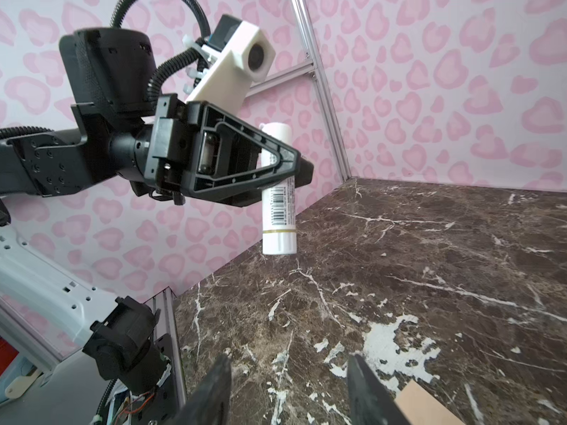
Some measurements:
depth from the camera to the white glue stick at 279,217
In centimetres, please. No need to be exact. 17 cm.
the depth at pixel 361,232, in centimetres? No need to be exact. 57 cm.
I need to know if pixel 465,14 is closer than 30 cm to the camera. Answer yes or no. No.
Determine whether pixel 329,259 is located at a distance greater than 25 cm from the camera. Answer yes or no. Yes.
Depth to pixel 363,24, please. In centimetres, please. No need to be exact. 64 cm.
